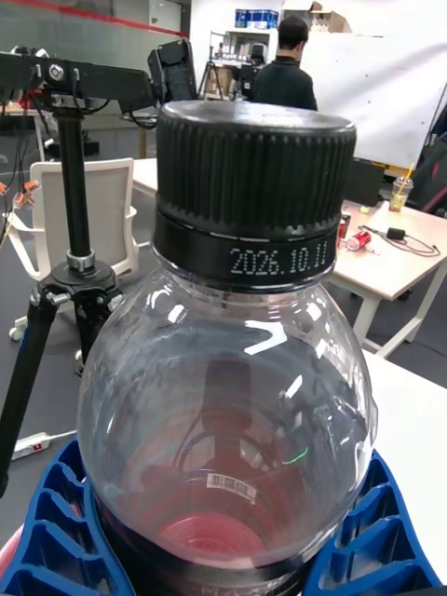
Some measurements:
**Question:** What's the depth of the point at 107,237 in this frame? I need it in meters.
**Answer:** Roughly 1.73 m.

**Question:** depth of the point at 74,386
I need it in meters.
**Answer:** Somewhere near 1.65 m.

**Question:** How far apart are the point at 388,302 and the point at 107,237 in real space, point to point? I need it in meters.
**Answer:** My estimate is 1.97 m.

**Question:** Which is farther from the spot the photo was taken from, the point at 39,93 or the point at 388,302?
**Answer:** The point at 388,302, I'd say.

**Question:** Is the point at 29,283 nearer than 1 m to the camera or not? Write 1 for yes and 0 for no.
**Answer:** 0

